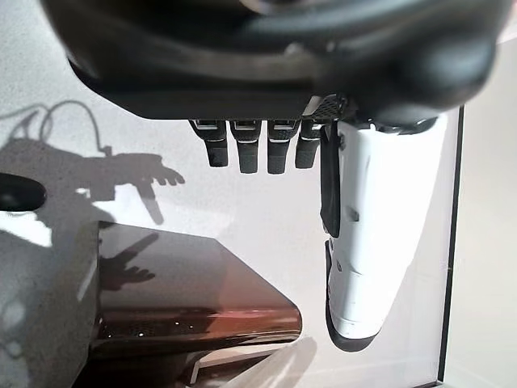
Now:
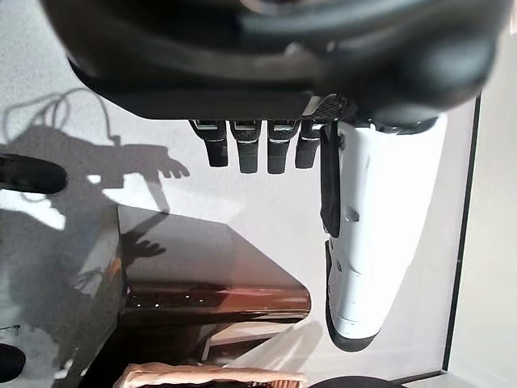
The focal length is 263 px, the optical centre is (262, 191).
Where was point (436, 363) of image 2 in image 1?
[431, 374]
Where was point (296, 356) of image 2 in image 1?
[289, 375]
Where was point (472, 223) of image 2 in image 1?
[462, 231]
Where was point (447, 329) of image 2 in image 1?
[441, 338]
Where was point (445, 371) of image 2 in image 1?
[441, 382]
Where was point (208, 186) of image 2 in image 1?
[196, 200]
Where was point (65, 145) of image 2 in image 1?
[43, 160]
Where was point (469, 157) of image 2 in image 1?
[456, 165]
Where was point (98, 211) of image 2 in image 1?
[77, 229]
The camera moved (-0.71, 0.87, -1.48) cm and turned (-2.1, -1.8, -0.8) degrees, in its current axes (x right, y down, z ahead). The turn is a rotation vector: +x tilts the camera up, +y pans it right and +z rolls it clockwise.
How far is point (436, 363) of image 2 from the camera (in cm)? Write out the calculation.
Match in image 1: (431, 374)
Lens distortion: small
Corrected for the turn = (431, 374) rotated by (2.1, 1.8, 0.8) degrees = (436, 366)
Disparity in y = 366 - 363 = 3 px, too small to triangulate
Depth by eye ≈ 157.6 cm
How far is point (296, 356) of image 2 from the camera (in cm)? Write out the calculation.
Match in image 1: (289, 375)
Lens distortion: small
Corrected for the turn = (289, 375) rotated by (2.1, 1.8, 0.8) degrees = (294, 362)
Disparity in y = 362 - 356 = 6 px, too small to triangulate
Depth by eye ≈ 96.5 cm
